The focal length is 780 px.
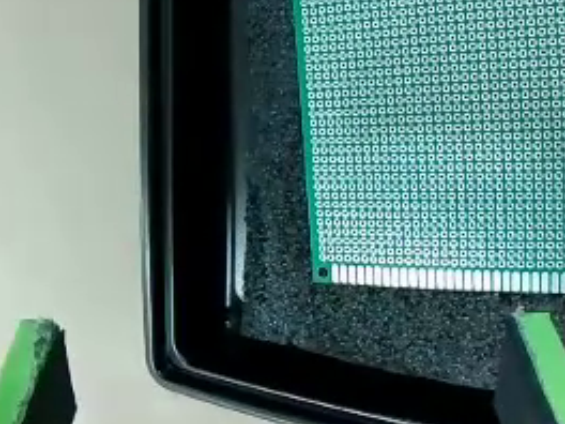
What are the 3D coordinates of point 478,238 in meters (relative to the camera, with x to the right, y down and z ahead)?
(0.052, 0.008, 0.201)

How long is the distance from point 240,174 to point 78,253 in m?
0.088

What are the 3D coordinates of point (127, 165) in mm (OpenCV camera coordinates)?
(-54, -16, 266)

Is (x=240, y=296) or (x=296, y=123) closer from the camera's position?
(x=296, y=123)

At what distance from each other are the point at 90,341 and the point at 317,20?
0.161 meters

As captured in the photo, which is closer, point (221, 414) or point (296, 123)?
point (296, 123)

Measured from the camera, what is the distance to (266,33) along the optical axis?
21.9 centimetres

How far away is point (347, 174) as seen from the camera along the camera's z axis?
212mm

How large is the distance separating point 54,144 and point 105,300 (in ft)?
0.204

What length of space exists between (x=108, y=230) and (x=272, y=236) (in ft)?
0.245

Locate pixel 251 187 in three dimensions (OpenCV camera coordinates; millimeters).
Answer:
(-9, -7, 234)

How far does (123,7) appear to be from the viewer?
252 millimetres

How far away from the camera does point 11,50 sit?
0.278m

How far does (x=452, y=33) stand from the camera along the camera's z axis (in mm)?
190

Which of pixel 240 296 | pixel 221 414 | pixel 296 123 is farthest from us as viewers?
pixel 221 414

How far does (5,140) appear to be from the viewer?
29.0 centimetres

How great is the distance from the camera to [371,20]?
7.79 inches

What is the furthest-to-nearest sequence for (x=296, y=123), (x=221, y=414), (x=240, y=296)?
(x=221, y=414) → (x=240, y=296) → (x=296, y=123)

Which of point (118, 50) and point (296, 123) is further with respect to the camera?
point (118, 50)

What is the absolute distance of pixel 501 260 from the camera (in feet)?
0.656

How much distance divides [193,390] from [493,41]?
135 millimetres

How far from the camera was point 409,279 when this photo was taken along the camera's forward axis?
21.3cm
